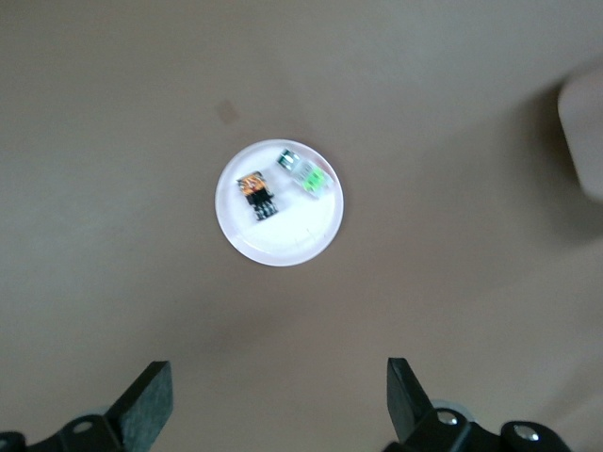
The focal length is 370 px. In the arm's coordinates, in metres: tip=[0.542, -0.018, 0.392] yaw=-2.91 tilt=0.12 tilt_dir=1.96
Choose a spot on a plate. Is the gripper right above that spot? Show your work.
Plate: pixel (298, 233)
Going straight down, the gripper lands at: (292, 218)
Error right in the picture ≈ 0.008 m
Error up in the picture ≈ -0.022 m
Picture right, in the arm's axes = (cos(yaw), sin(yaw)) = (cos(-2.91), sin(-2.91)) = (-0.973, -0.230)
Picture up, in the arm's axes = (-sin(yaw), cos(yaw)) = (0.230, -0.973)
Move = error right * picture right + error up * picture up = 0.008 * (-0.973, -0.230) + (-0.022) * (0.230, -0.973) = (-0.013, 0.020) m
Target = tip + move = (0.542, -0.018) + (-0.013, 0.020) = (0.529, 0.002) m
Distance to move = sqrt((-0.013)^2 + 0.020^2) = 0.024 m
Lined up (within 0.02 m)? 0.024 >= 0.02, so no
